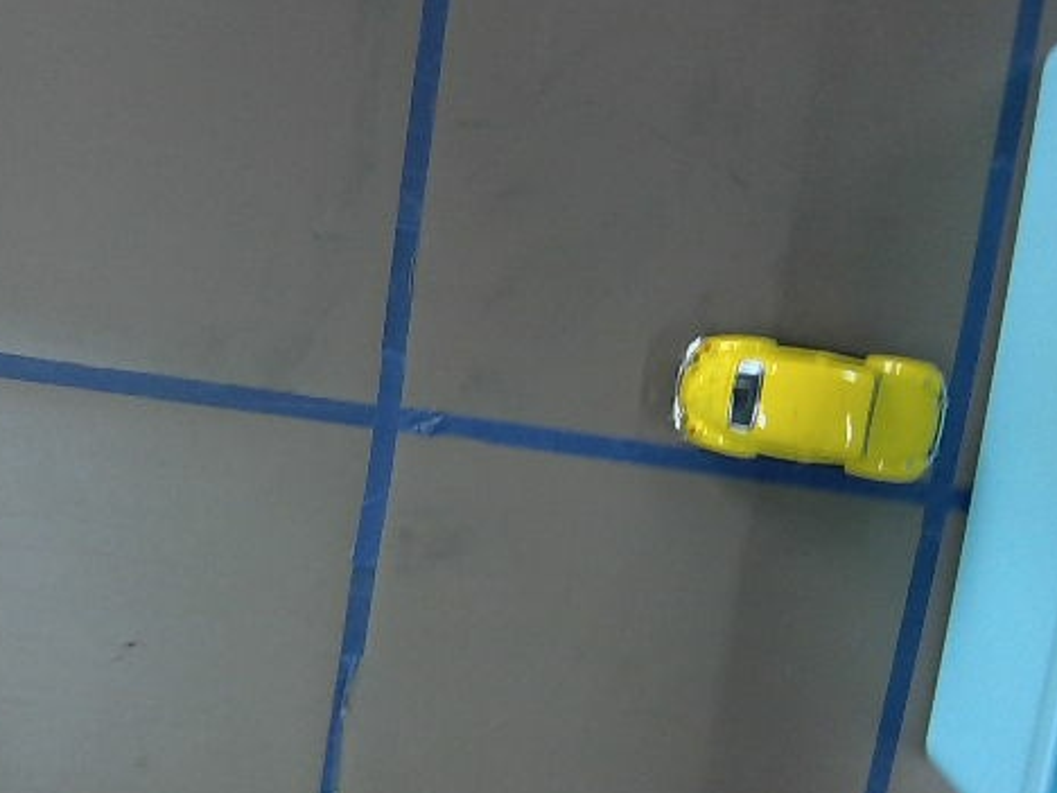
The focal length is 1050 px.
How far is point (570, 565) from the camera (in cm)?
44.8
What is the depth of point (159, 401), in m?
0.432
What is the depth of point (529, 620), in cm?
45.0
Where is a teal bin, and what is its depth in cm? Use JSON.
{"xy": [1037, 525], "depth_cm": 38.8}
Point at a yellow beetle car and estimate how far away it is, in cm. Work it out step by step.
Position in the image: (807, 410)
Opposite edges: (676, 384), (941, 427)
Span in the image = √((941 - 676)² + (427 - 384)²) = 268 px
Real span ≈ 10.8 cm
Depth = focal length · real span / span in the image = 1050 · 10.8 / 268 = 42.3 cm
